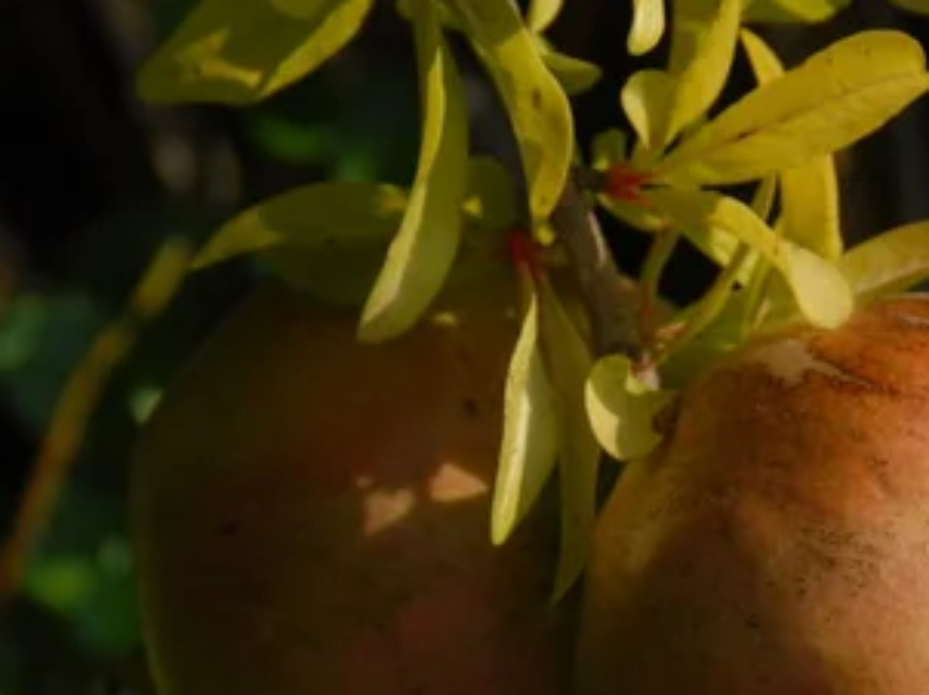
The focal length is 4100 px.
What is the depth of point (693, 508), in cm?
50.7
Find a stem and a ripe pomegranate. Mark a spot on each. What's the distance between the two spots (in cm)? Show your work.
Stem: at (598, 275), depth ≈ 53.1 cm
Ripe pomegranate: at (909, 647), depth ≈ 49.2 cm
Offset in the image plane ≈ 6.0 cm
Depth offset = 53.1 - 49.2 = 3.9 cm
Total distance = √(offset in the image plane² + depth offset²) = √(6.0² + 3.9²) = 7.2 cm
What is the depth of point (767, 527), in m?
0.501
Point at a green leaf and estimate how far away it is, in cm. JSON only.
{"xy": [429, 192], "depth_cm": 50.7}
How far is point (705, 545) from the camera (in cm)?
50.3
